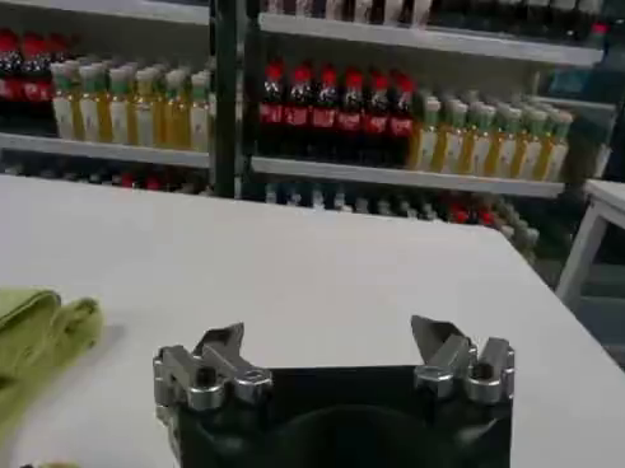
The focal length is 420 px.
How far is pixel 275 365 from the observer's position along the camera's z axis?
1.135ft

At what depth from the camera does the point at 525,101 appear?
1.28 metres

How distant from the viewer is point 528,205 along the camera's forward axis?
4.479 feet

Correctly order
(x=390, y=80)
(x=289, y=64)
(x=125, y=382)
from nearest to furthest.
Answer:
(x=125, y=382) < (x=390, y=80) < (x=289, y=64)

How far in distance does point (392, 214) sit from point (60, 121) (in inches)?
38.41

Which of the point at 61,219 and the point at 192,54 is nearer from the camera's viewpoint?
the point at 61,219

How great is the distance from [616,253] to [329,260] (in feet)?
7.33

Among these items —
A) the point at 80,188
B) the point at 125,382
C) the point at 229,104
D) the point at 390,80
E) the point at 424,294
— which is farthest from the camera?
the point at 390,80

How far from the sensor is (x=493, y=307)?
464mm

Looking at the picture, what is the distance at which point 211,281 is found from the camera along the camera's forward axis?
0.46m

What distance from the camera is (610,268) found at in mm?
2115

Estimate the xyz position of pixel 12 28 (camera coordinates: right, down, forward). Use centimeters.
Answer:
(-94.4, -64.5, 134.4)

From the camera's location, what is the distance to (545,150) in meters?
1.17

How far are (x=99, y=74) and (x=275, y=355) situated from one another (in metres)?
1.08

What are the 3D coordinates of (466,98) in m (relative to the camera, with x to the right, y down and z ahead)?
(0.460, -0.404, 1.253)

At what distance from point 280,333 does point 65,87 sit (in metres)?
1.08

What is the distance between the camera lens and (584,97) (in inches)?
45.11

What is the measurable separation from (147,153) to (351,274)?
85.5 cm

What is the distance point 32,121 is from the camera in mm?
1172

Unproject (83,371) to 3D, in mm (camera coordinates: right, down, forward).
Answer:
(-174, 105, 319)

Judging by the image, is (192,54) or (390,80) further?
(192,54)

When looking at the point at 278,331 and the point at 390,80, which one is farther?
the point at 390,80

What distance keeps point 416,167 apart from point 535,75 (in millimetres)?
610
